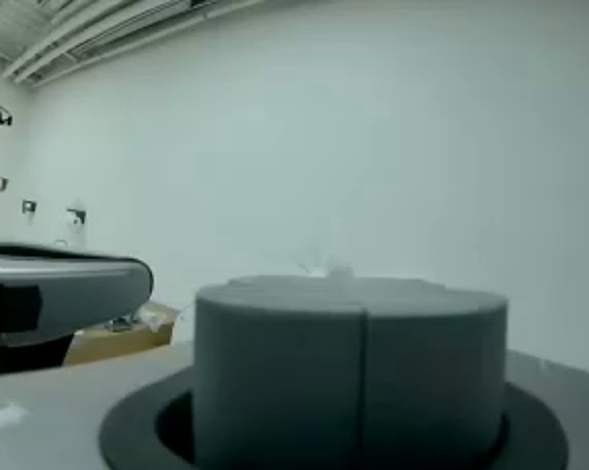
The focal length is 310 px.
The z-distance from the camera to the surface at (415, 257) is 116.1 centimetres.
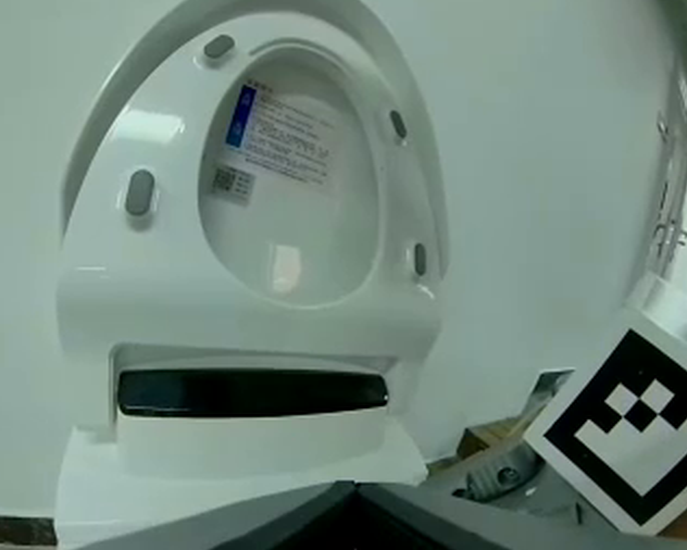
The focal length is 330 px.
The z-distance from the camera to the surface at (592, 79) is 84.5 centimetres.
